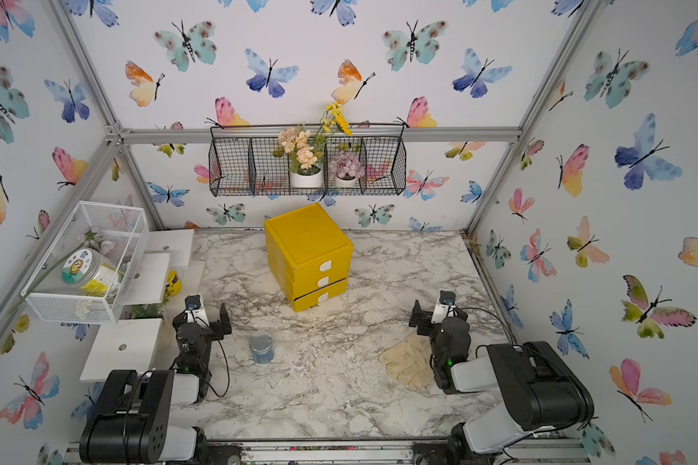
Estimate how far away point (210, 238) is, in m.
1.22
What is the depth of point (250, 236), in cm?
123.3
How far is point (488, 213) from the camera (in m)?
1.17
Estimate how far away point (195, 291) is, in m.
1.05
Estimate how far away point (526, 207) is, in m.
0.97
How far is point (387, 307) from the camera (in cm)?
102.8
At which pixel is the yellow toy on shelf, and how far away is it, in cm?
(174, 281), 99.4 cm
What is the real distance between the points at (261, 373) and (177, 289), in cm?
37.9
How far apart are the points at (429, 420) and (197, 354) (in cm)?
59.4
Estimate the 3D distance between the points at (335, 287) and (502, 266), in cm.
58.7
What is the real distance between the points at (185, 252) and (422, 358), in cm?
75.8
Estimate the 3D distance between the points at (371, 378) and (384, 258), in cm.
44.4
